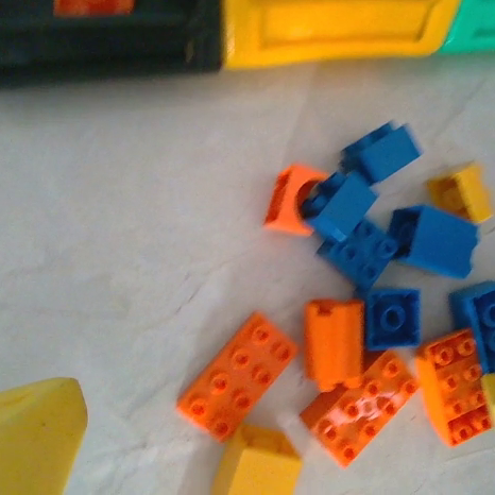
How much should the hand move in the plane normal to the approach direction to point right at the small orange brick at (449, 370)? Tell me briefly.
It's 9.3 centimetres right and 10.2 centimetres down.
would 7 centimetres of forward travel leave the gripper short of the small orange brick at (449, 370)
Yes
